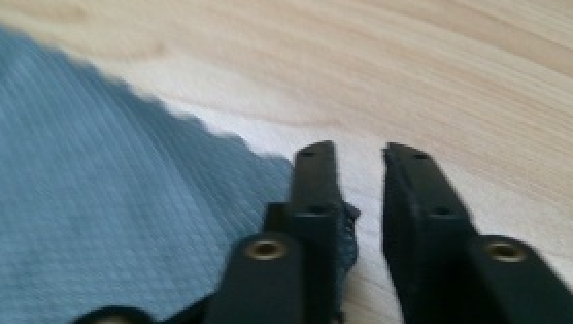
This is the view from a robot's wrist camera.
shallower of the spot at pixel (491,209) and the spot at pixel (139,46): the spot at pixel (491,209)
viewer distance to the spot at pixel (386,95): 15.0 centimetres
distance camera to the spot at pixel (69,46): 15.8 centimetres
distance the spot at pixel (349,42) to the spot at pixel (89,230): 10.3 centimetres
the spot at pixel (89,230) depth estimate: 11.2 centimetres
